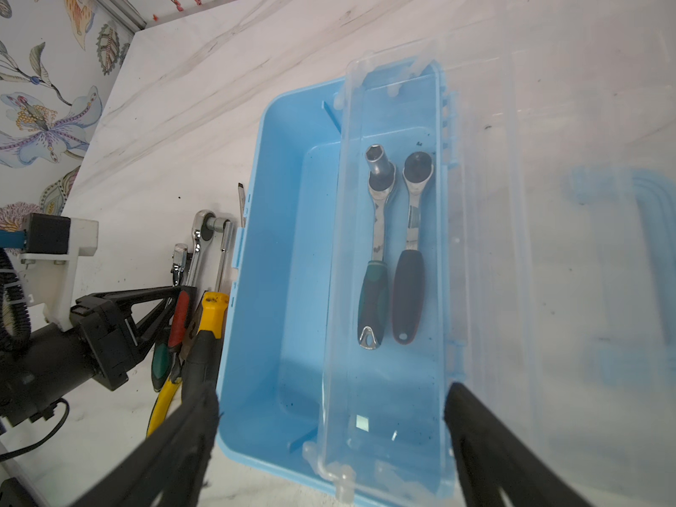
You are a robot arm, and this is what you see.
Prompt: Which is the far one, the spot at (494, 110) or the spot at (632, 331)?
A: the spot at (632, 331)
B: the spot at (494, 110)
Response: B

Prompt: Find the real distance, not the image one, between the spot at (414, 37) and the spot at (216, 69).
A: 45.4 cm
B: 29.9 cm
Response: B

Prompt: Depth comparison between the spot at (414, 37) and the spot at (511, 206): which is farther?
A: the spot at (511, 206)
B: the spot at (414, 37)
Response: B

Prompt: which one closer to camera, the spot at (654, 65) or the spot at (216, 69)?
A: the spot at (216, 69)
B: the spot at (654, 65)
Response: B

